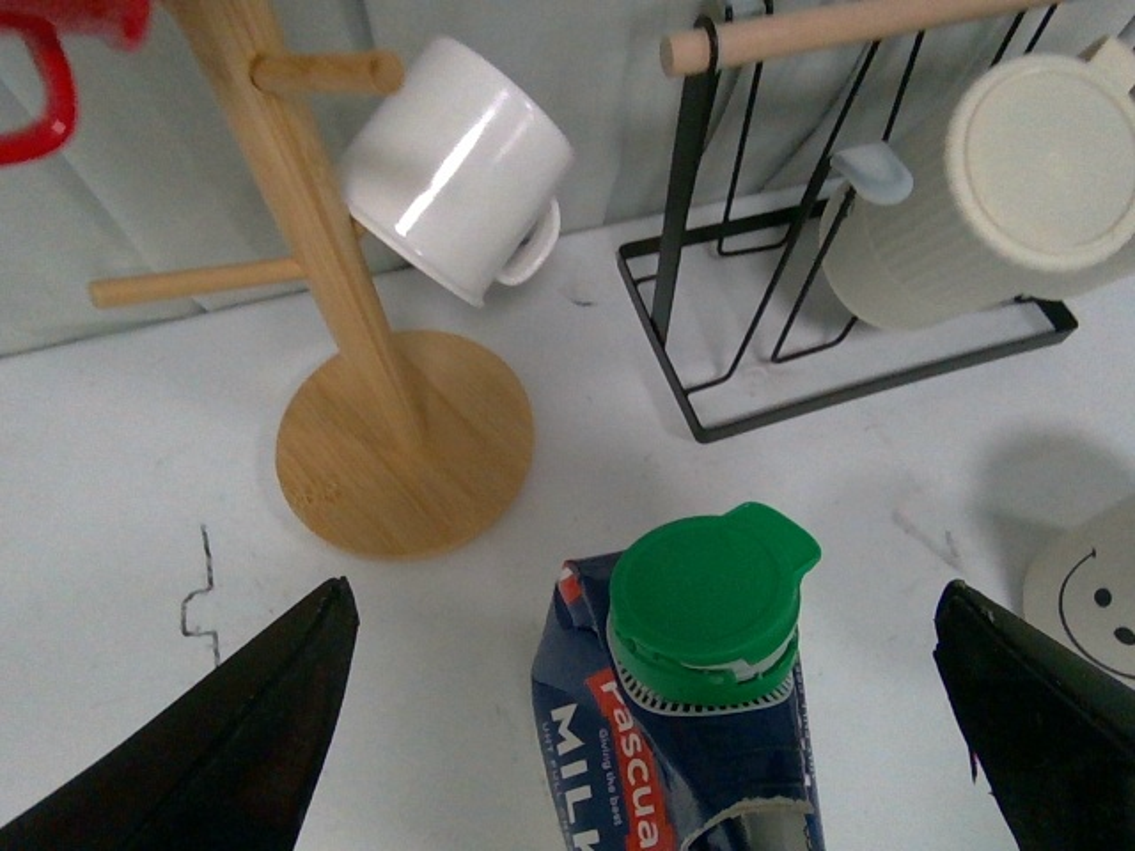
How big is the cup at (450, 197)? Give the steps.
Physical span ≈ 6.5 cm
Endpoints: (403, 258), (529, 97)
Span in pixels = √((529 - 403)² + (258 - 97)²) = 204 px
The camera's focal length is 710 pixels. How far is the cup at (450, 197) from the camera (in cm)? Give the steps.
Distance = focal length × physical span / span in pixels = 710 × 6.5 / 204 = 22.6 cm
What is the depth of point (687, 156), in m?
0.27
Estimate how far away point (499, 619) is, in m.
0.31
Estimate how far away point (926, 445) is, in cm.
35.4
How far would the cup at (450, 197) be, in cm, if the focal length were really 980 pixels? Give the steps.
Distance = focal length × physical span / span in pixels = 980 × 6.5 / 204 = 31.2 cm
